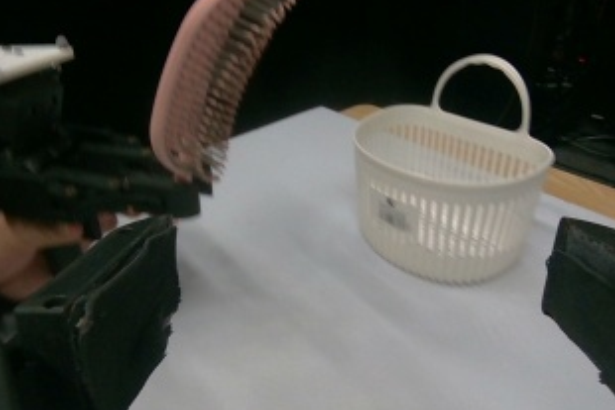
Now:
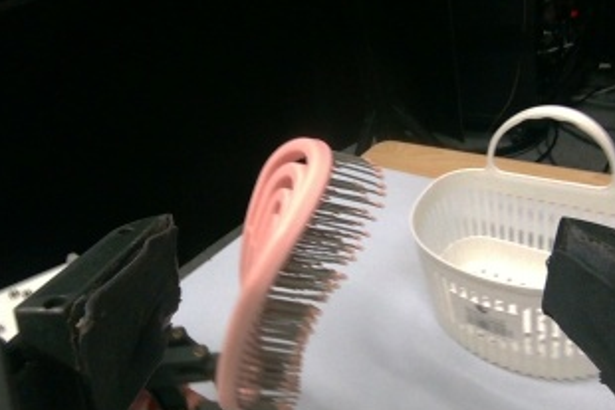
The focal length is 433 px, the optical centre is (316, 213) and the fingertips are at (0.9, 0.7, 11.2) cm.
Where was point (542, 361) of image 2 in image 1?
[428, 260]
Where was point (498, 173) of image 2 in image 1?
[440, 113]
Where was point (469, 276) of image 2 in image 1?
[386, 168]
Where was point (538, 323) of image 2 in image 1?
[432, 217]
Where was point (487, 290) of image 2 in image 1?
[397, 181]
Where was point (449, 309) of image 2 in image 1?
[367, 207]
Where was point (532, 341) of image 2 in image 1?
[425, 236]
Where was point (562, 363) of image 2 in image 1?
[445, 264]
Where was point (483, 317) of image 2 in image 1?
[390, 211]
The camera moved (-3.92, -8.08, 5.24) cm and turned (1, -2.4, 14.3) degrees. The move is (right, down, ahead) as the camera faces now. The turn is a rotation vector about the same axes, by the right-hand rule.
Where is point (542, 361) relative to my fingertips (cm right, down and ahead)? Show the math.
In image 1: (428, 260)
Lens distortion: small
Without the rotation = (428, 260) rotated by (-1, 2.4, -14.3) degrees = (457, 236)
Shift in y = 236 - 361 = -125 px
Pixels from centre = 236 - 213 = 23 px
Depth = (focal length * move down - pixels from centre * move ahead) / shift = (433 * (-8.08) - 23 * 5.24) / (-125) = (-3498.64 - 120.52) / (-125) = -3619.16 / (-125) = 29.0 cm
Right of the camera: about 15.3 cm
Down from the camera: about 10.0 cm
From the fingertips = (right, down, depth) - fingertips = (15.3, 10.0, 29.0) - (0.9, 0.7, 11.2) = (14.4, 9.3, 17.8) cm
Would closing now pinch that exact spot? no
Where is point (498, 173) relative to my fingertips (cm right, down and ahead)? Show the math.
In image 1: (440, 113)
Lens distortion: small
Without the rotation = (440, 113) rotated by (-1, 2.4, -14.3) degrees = (431, 90)
Shift in y = 90 - 173 = -83 px
Pixels from centre = 90 - 213 = -123 px
Depth = (focal length * move down - pixels from centre * move ahead) / shift = (433 * (-8.08) - (-123) * 5.24) / (-83) = (-3498.64 - (-644.52)) / (-83) = -2854.12 / (-83) = 34.4 cm
Right of the camera = (x - centre x) * depth / focal length = (498 - 316) * 34.4 / 433 = 14.5 cm
Down from the camera = (y - centre y) * depth / focal length = (173 - 213) * 34.4 / 433 = -3.2 cm
From the fingertips = (right, down, depth) - fingertips = (14.5, -3.2, 34.4) - (0.9, 0.7, 11.2) = (13.6, -3.9, 23.2) cm
Would closing now pinch that exact spot? no
